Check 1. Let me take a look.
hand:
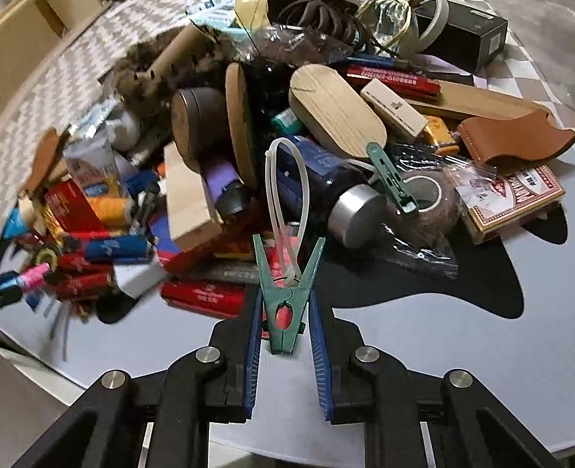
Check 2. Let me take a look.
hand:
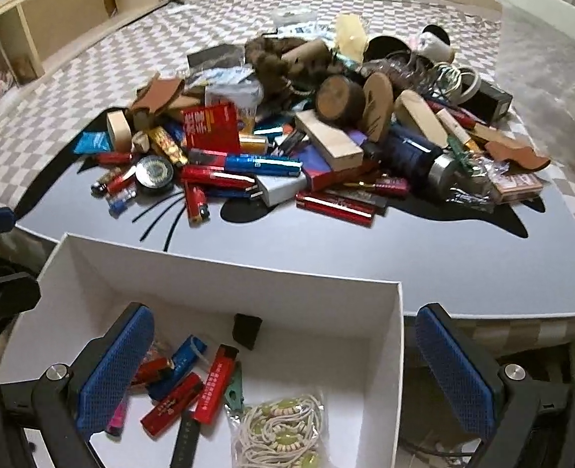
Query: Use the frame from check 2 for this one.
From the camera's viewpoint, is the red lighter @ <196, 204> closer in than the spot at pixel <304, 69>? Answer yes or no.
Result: yes
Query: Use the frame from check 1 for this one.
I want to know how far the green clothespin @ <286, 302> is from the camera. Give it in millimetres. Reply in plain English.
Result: The z-distance from the camera to the green clothespin @ <286, 302> is 115 mm.
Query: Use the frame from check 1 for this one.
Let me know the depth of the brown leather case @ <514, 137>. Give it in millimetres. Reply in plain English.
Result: The depth of the brown leather case @ <514, 137> is 173 mm.
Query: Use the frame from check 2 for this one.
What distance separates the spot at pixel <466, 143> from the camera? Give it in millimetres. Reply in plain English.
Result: The camera sees the spot at pixel <466, 143> at a depth of 331 mm.
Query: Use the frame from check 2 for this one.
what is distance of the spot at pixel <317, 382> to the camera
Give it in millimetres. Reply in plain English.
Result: The range from the camera to the spot at pixel <317, 382> is 264 mm.
